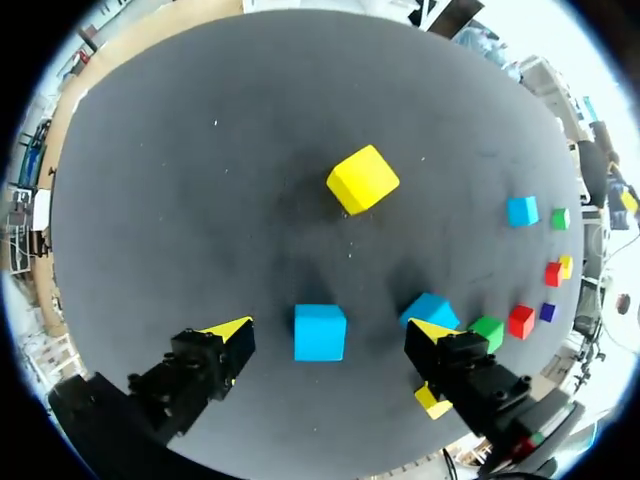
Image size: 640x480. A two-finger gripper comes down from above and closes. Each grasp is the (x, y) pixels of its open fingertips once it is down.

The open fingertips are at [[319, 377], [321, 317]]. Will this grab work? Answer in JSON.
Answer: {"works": false, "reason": "finger_hits_object"}

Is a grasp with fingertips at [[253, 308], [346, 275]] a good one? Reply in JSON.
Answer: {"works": false, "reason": "slips"}

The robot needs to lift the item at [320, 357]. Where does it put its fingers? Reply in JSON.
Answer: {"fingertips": [[277, 326], [353, 325]]}

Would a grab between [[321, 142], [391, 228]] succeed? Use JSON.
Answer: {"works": true}

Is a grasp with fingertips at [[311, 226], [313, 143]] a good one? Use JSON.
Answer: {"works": false, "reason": "slips"}

